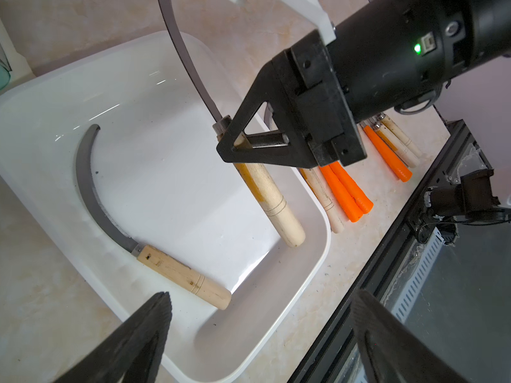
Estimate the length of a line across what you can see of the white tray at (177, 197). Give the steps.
Actual size: about 34.8 cm
Edges: (49, 72), (279, 322)
Size in pixels = sqrt((279 - 49)^2 + (322 - 72)^2) = 340 px
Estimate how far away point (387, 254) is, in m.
0.428
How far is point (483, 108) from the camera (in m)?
0.590
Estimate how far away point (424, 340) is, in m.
0.423
